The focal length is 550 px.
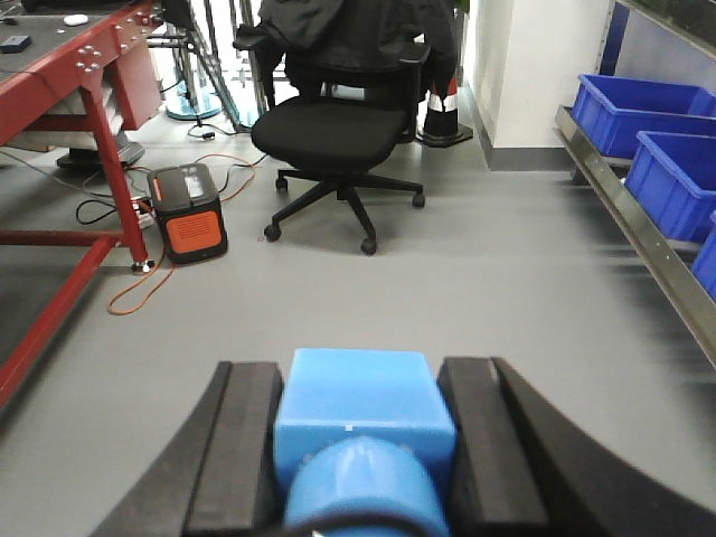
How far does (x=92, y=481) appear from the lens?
1.305 m

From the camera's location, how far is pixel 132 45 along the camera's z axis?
5.844 feet

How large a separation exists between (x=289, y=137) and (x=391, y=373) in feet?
5.816

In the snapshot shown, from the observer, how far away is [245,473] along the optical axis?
0.080 meters

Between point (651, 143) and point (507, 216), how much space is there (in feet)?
2.224

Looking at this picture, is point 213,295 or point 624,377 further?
point 213,295

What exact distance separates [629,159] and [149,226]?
5.589ft

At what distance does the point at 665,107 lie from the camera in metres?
1.928

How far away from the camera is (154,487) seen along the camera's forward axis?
77mm

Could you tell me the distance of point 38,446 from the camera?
138.3 centimetres

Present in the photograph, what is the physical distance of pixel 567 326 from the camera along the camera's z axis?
65.20 inches

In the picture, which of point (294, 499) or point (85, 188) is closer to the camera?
point (294, 499)

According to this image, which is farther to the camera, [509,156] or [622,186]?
[509,156]

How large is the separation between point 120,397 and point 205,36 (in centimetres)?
158.6

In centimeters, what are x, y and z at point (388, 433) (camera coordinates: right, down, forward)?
(0.5, 3.0, 9.1)

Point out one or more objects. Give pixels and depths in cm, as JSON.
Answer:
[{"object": "bright blue block", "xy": [364, 430], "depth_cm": 9.0}]

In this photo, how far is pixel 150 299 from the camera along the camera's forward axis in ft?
5.941

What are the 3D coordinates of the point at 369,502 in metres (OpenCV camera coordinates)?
(0.002, 0.035, 0.077)
